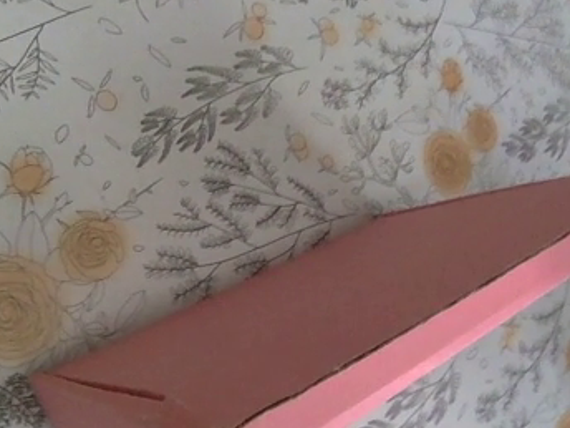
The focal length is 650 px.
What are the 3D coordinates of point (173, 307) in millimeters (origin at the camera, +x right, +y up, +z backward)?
(-49, -42, -283)

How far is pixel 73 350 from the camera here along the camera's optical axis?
25.6 cm

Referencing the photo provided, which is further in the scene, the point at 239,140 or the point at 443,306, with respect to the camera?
the point at 239,140

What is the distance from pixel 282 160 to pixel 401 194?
0.080 metres

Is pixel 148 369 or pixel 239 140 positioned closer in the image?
pixel 148 369

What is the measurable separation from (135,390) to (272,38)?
0.217 meters

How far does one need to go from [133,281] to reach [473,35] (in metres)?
0.278

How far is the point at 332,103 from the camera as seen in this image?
13.86 inches

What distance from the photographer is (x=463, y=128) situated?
40.6 cm

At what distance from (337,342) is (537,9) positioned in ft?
1.275

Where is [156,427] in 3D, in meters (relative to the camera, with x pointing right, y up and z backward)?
(-0.032, -0.052, -0.154)

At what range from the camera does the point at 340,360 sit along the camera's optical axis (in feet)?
0.490

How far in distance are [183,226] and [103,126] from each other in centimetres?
5.5

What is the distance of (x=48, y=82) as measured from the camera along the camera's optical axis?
271 mm

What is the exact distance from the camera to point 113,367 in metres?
0.213

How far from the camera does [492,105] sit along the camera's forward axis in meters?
0.425

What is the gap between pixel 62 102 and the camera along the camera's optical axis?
273mm

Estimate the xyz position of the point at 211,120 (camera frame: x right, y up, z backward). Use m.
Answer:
(-0.035, 0.044, -0.310)

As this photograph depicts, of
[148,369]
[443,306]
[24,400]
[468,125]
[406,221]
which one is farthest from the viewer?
[468,125]

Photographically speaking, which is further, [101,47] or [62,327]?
[101,47]

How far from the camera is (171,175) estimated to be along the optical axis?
0.294 m

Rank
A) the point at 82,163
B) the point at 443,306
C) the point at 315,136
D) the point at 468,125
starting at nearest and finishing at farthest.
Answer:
the point at 443,306, the point at 82,163, the point at 315,136, the point at 468,125

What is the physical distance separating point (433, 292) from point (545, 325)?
0.275 metres
